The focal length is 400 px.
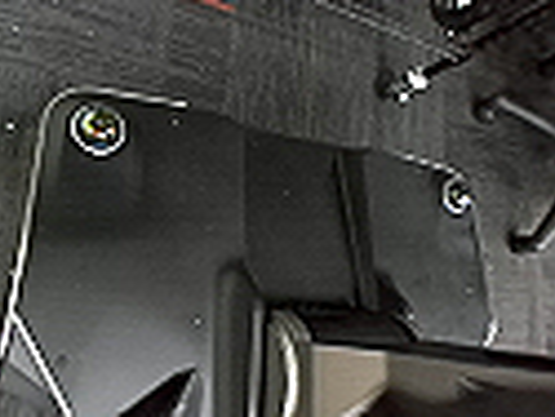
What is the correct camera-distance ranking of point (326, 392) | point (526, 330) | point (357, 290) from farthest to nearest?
1. point (526, 330)
2. point (357, 290)
3. point (326, 392)

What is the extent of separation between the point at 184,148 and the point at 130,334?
8.15 inches

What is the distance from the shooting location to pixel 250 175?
532mm

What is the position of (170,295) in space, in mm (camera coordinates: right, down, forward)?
(-111, 90, 404)

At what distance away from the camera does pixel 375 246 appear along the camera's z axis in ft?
1.782

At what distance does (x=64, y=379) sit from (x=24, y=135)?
1.480 ft

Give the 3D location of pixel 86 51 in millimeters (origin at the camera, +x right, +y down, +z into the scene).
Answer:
(-342, -283, 698)

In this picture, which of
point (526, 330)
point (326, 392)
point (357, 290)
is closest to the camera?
point (326, 392)

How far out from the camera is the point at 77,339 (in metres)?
0.355

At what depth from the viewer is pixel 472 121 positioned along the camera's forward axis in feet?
3.913

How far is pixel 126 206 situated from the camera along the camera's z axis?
401mm

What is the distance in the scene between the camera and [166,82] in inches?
29.99

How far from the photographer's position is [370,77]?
103.1 centimetres

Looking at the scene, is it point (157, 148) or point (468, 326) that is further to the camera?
point (468, 326)

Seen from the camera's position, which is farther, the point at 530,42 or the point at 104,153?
the point at 530,42

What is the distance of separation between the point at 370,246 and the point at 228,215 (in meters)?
0.207

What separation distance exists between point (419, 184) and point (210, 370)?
404 millimetres

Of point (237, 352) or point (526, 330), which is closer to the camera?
point (237, 352)

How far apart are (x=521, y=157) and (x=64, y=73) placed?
4.165ft

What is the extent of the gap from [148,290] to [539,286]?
1.196 m

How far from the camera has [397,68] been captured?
1084 millimetres

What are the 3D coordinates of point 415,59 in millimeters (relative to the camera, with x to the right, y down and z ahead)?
(374, -407, 1123)

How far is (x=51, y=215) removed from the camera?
367 mm
